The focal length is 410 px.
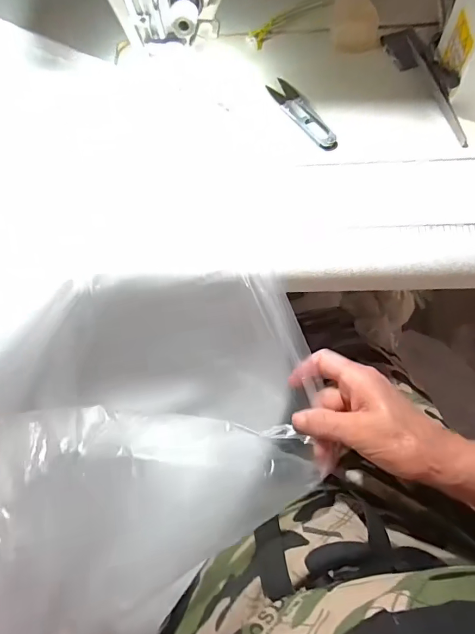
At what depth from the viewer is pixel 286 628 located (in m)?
0.24

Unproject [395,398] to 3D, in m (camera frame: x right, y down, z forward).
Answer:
(0.115, 0.059, 0.302)

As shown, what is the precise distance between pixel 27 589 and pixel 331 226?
1.244 feet

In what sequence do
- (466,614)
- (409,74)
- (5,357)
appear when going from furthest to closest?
(409,74)
(5,357)
(466,614)

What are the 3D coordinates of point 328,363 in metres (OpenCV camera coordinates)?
(0.073, 0.037, 0.333)

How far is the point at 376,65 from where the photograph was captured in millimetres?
405

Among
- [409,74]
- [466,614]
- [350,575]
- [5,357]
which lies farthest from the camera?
[409,74]

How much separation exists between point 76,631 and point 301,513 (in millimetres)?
206

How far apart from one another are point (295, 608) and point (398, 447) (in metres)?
0.12

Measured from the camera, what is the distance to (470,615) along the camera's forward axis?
0.665ft

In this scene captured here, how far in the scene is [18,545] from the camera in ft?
0.98

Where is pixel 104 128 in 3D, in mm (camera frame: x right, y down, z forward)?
(-125, -176, 388)

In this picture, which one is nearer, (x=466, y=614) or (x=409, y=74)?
(x=466, y=614)

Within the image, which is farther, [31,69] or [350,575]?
[31,69]

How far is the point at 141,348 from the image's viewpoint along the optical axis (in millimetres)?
375

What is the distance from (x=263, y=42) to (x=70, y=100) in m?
0.20

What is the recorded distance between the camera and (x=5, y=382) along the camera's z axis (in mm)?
337

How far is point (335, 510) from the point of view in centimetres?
34.6

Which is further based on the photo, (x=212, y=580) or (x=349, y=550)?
(x=212, y=580)

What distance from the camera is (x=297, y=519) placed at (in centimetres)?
34.3

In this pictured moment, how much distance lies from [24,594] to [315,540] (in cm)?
21.7

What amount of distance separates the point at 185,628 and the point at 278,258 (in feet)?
1.02

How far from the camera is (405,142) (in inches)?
15.10
